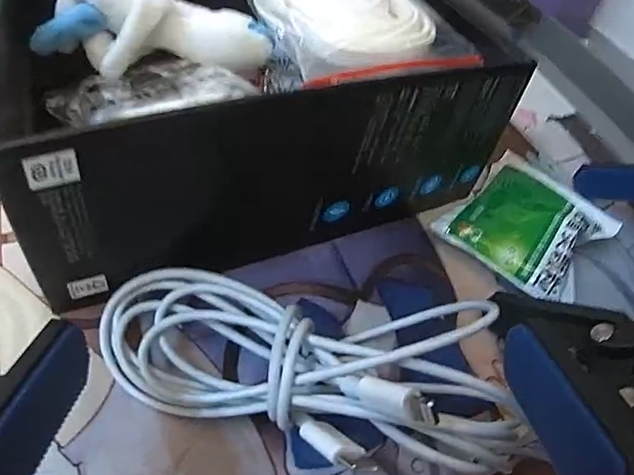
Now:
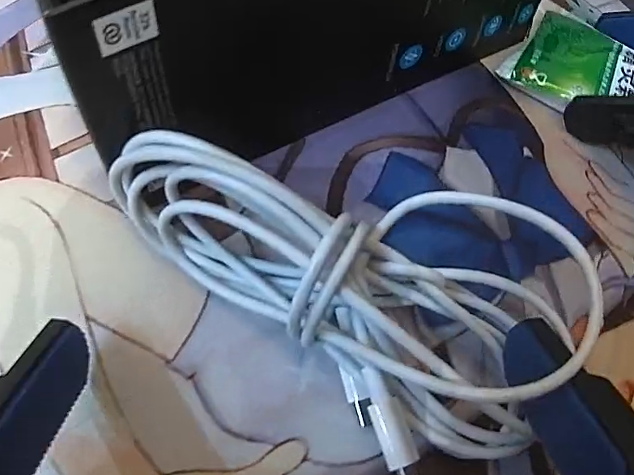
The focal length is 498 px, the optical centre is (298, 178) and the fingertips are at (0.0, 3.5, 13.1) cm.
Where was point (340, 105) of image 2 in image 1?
[260, 248]
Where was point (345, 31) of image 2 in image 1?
[265, 188]
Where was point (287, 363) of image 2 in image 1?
[162, 471]
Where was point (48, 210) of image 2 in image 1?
out of view
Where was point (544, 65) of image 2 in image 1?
[483, 222]
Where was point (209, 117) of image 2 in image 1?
[128, 247]
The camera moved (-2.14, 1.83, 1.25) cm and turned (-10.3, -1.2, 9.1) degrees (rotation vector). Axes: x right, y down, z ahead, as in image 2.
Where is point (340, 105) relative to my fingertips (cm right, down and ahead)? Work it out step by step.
Same point in image 1: (260, 248)
Lens distortion: small
With the camera's turn undone = (260, 248) rotated by (10.3, 1.2, -9.1) degrees = (275, 163)
Parallax in x = 275 − 340 = -65 px
Pixels from centre = 275 − 298 = -23 px
Depth = (focal length × move right − pixels from centre × move ahead) ÷ parallax = (498 × (-2.14) − (-23) × 1.25) ÷ (-65) = (-1065.72 − (-28.75)) ÷ (-65) = -1036.97 ÷ (-65) = 16.0 cm
Right of the camera = (x − centre x) × depth ÷ focal length = (340 − 298) × 16.0 ÷ 498 = 1.3 cm
Down from the camera = (y − centre y) × depth ÷ focal length = (105 − 178) × 16.0 ÷ 498 = -2.3 cm
Offset = (right, down, depth) − fingertips = (1.3, -2.3, 16.0) − (0.0, 3.5, 13.1) = (1.3, -5.8, 2.9) cm
If I closed now, would that point be between the fingertips? no
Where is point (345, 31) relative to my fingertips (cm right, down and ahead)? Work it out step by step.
Same point in image 1: (265, 188)
Lens distortion: small
With the camera's turn undone = (265, 188) rotated by (10.3, 1.2, -9.1) degrees = (270, 103)
Parallax in x = 270 − 345 = -75 px
Pixels from centre = 270 − 298 = -28 px
Depth = (focal length × move right − pixels from centre × move ahead) ÷ parallax = (498 × (-2.14) − (-28) × 1.25) ÷ (-75) = (-1065.72 − (-35)) ÷ (-75) = -1030.72 ÷ (-75) = 13.7 cm
Right of the camera = (x − centre x) × depth ÷ focal length = (345 − 298) × 13.7 ÷ 498 = 1.3 cm
Down from the camera = (y − centre y) × depth ÷ focal length = (31 − 178) × 13.7 ÷ 498 = -4.0 cm
Offset = (right, down, depth) − fingertips = (1.3, -4.0, 13.7) − (0.0, 3.5, 13.1) = (1.3, -7.5, 0.6) cm
If I closed now, would that point be between the fingertips? no
